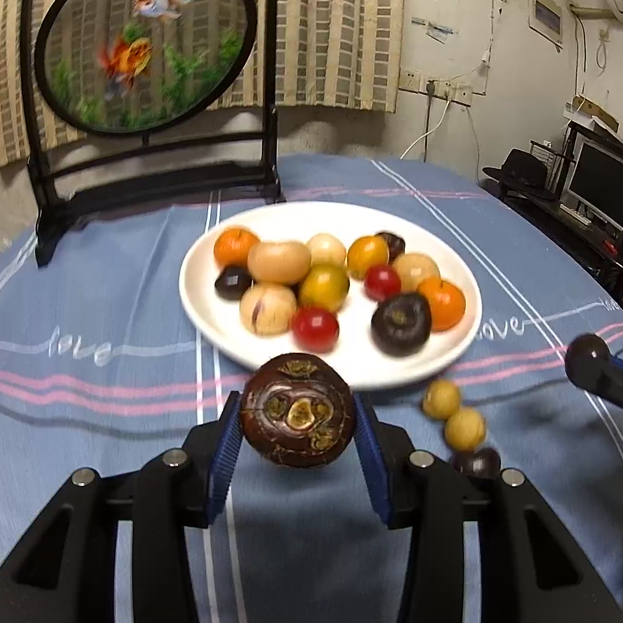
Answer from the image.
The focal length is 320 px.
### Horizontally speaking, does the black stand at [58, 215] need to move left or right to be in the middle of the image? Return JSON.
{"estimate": "right"}

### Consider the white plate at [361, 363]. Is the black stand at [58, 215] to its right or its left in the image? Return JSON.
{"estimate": "left"}

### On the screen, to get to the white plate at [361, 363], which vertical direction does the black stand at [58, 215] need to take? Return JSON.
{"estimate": "down"}

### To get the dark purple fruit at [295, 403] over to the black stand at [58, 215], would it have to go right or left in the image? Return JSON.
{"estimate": "left"}

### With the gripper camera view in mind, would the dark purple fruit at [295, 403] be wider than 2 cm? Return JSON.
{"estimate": true}

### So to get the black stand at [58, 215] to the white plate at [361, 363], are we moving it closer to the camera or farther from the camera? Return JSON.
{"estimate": "closer"}

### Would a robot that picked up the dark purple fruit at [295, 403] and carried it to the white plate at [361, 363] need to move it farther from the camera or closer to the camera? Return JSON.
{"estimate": "farther"}

